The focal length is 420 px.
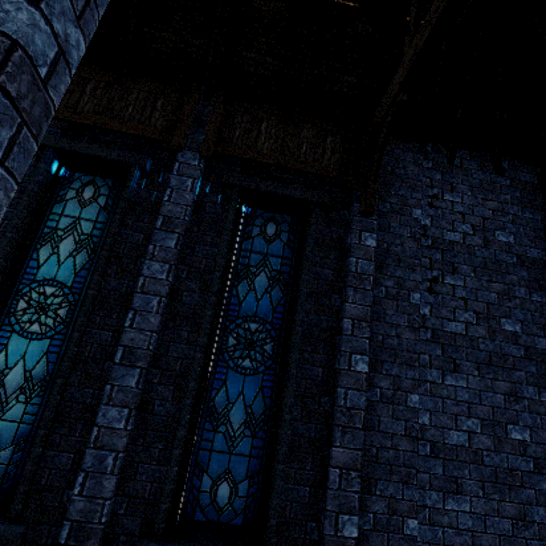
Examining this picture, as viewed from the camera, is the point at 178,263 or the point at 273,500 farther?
the point at 178,263

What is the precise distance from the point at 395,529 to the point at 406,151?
19.0ft

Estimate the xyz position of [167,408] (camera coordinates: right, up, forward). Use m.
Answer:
(-1.39, -1.77, 5.94)

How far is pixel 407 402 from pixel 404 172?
3811 millimetres

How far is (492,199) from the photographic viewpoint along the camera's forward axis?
24.2ft

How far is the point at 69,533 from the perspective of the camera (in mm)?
5197

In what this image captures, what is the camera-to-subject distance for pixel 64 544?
16.9 feet

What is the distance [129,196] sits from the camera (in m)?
6.67

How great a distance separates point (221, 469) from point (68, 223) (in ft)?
14.1

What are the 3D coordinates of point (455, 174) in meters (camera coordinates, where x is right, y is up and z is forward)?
(3.33, 1.81, 7.44)

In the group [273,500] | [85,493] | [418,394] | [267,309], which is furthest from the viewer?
[267,309]

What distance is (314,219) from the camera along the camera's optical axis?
691 cm

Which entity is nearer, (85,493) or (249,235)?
(85,493)

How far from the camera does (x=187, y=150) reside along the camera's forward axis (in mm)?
6830

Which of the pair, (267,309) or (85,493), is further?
(267,309)

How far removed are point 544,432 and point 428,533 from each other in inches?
88.7

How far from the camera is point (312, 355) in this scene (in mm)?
6371

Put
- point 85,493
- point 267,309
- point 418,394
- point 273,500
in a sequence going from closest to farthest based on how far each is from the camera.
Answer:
point 85,493, point 273,500, point 418,394, point 267,309

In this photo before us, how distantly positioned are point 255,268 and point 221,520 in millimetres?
3423

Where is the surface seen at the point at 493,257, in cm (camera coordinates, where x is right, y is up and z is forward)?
(374, 27, 701)

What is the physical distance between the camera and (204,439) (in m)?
6.10

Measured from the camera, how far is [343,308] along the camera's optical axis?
6399 mm

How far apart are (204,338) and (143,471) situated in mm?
1747
